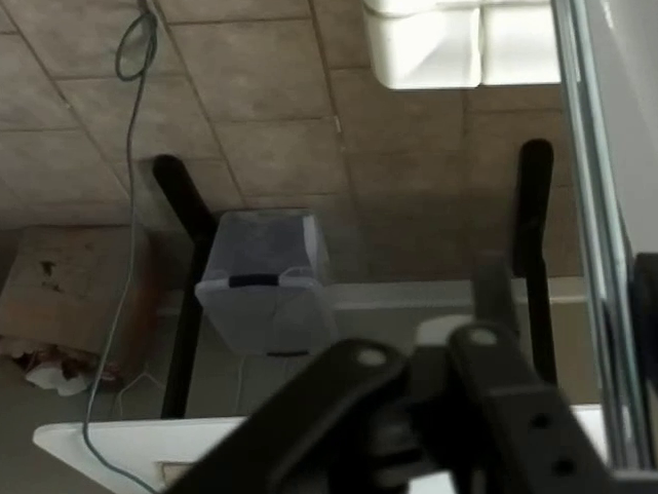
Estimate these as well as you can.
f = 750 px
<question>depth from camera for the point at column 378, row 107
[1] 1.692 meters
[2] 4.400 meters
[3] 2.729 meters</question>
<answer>1</answer>
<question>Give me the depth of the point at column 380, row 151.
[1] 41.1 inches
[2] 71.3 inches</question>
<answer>2</answer>
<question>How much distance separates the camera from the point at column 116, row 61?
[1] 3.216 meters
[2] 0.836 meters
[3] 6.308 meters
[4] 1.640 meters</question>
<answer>4</answer>
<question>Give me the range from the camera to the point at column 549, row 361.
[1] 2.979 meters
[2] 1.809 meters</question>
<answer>2</answer>
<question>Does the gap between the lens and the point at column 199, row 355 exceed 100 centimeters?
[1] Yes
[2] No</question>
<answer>1</answer>
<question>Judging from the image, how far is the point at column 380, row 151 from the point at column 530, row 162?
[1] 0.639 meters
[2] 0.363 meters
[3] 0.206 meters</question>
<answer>2</answer>
